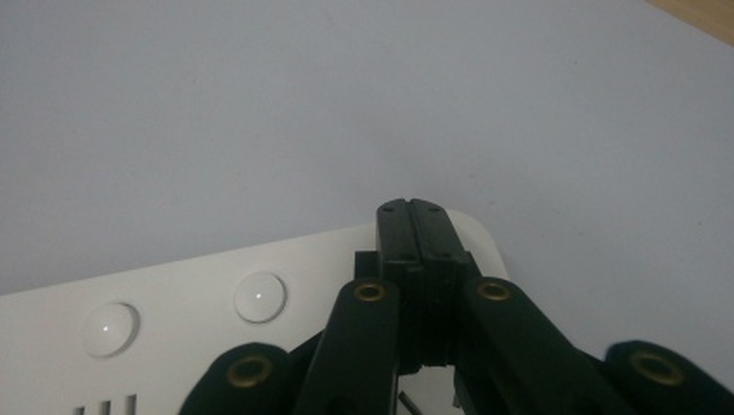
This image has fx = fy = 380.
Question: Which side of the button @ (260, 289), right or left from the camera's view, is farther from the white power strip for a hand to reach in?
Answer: Right

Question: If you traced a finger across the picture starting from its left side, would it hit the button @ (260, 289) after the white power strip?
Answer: Yes

